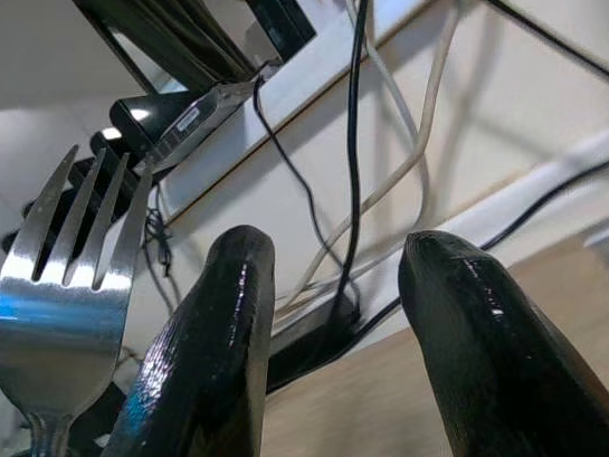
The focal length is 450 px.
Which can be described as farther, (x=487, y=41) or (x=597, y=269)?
(x=487, y=41)

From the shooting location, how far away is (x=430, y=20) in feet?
1.177

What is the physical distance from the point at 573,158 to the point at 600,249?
110mm

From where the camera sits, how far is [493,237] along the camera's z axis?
0.391 meters

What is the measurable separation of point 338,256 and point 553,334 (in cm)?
37.0

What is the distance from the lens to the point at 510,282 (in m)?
0.072

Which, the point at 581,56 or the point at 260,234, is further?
the point at 581,56

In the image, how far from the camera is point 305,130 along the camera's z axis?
16.78 inches

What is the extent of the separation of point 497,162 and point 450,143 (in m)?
0.044

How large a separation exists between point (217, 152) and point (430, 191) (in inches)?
8.33

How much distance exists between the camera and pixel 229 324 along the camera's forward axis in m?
0.065

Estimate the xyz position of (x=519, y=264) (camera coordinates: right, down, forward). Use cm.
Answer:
(16.1, 2.6, 33.2)

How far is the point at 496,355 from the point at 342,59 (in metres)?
0.344

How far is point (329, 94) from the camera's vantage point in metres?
0.408

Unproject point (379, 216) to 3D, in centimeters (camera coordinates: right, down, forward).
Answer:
(7.3, -1.3, 43.1)

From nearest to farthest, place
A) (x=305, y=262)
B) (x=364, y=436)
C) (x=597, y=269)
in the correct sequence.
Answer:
(x=597, y=269), (x=364, y=436), (x=305, y=262)

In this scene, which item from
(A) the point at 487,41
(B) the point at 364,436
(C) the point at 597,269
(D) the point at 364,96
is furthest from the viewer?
(D) the point at 364,96

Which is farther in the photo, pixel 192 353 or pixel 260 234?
pixel 260 234

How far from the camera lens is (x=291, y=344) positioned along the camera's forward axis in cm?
43.8

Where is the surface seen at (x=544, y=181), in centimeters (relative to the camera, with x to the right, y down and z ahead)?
(20.6, -4.1, 37.6)

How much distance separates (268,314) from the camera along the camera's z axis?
86mm

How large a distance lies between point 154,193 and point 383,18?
11.73 inches

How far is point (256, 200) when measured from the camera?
46.9cm
